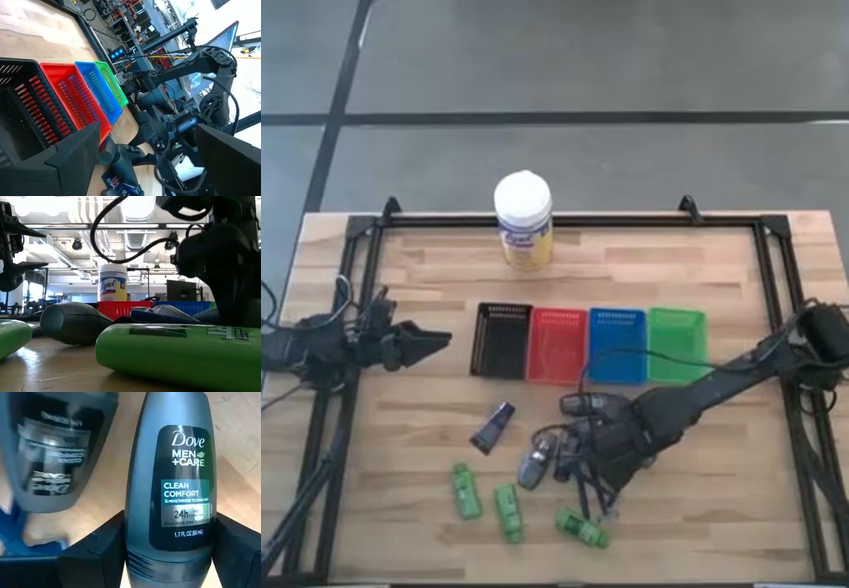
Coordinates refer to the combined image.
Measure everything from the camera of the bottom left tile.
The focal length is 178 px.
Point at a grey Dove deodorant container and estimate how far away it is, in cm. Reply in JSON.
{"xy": [167, 474], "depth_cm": 7.3}
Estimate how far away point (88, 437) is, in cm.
7.8
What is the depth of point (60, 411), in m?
0.065
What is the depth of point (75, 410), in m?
0.067
